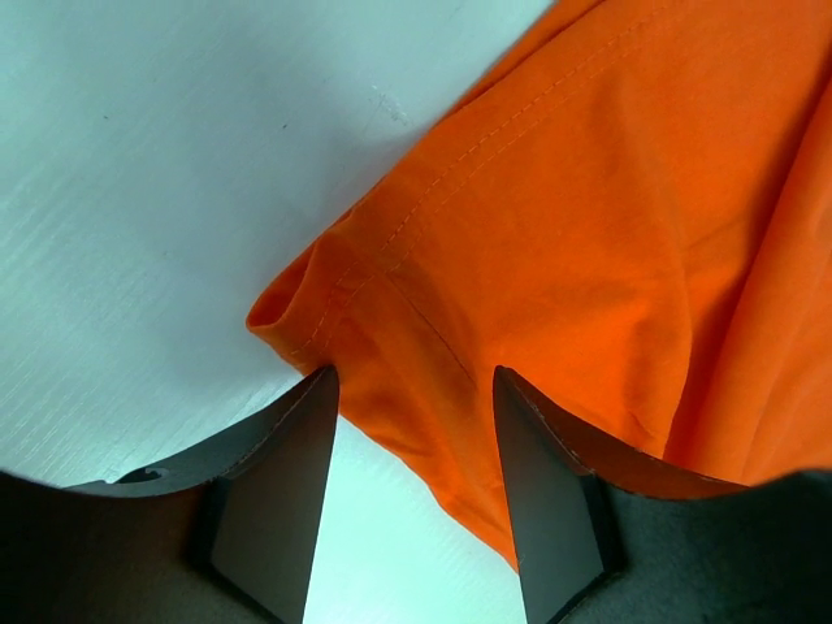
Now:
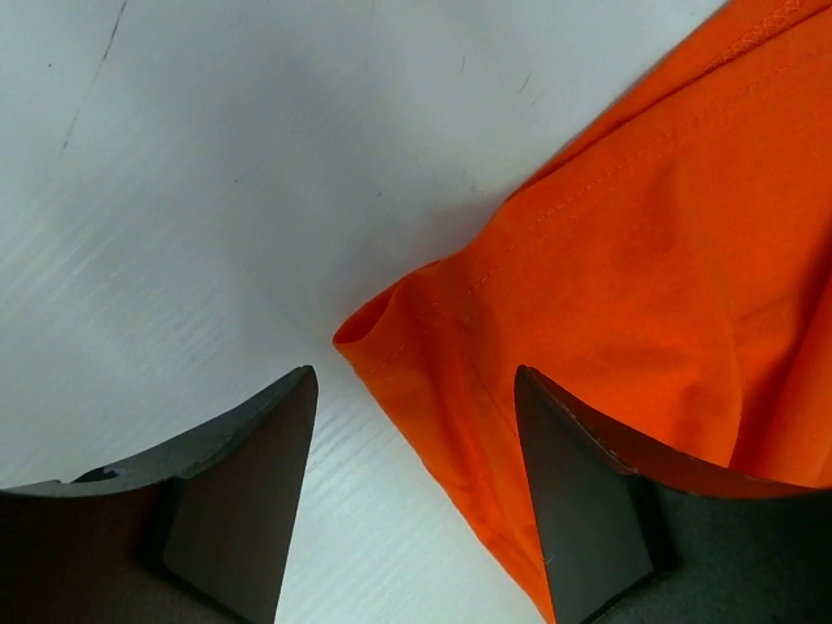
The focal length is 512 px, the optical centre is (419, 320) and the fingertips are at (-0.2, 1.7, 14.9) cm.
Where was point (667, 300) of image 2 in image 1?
[614, 231]
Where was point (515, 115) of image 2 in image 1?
[436, 25]
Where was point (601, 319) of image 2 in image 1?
[545, 255]
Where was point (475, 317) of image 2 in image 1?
[407, 262]
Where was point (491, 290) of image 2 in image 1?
[423, 232]
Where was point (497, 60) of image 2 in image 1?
out of view
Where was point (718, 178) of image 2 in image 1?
[665, 92]
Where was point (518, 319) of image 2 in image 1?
[455, 260]
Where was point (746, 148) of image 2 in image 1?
[695, 57]
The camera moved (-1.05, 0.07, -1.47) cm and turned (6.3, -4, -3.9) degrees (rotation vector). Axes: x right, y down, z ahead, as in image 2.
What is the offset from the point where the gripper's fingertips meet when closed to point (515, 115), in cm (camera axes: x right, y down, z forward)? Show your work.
In image 1: (436, 25)
Lens distortion: small
Corrected for the turn = (436, 25) rotated by (-6.3, 4, 3.9) degrees = (487, 97)
Parallax in x = 487 - 515 = -28 px
Pixels from centre = 487 - 419 = 68 px
Depth = (focal length * move right - pixels from centre * move ahead) / parallax = (512 * (-1.05) - 68 * (-1.47)) / (-28) = (-537.6 - (-99.96)) / (-28) = -437.64 / (-28) = 15.6 cm
Right of the camera = (x - centre x) * depth / focal length = (515 - 419) * 15.6 / 512 = 2.9 cm
Down from the camera = (y - centre y) * depth / focal length = (115 - 320) * 15.6 / 512 = -6.2 cm
Offset = (right, down, depth) - fingertips = (2.9, -6.2, 15.6) - (-0.2, 1.7, 14.9) = (3.1, -7.9, 0.7) cm
Between the fingers? no
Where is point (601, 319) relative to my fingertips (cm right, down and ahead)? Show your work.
In image 1: (545, 255)
Lens distortion: small
Corrected for the turn = (545, 255) rotated by (-6.3, 4, 3.9) degrees = (585, 321)
Parallax in x = 585 - 601 = -16 px
Pixels from centre = 585 - 419 = 166 px
Depth = (focal length * move right - pixels from centre * move ahead) / parallax = (512 * (-1.05) - 166 * (-1.47)) / (-16) = (-537.6 - (-244.02)) / (-16) = -293.58 / (-16) = 18.3 cm
Right of the camera = (x - centre x) * depth / focal length = (601 - 419) * 18.3 / 512 = 6.5 cm
Down from the camera = (y - centre y) * depth / focal length = (319 - 320) * 18.3 / 512 = 0.0 cm
Offset = (right, down, depth) - fingertips = (6.5, 0.0, 18.3) - (-0.2, 1.7, 14.9) = (6.7, -1.7, 3.4) cm
Between the fingers? no
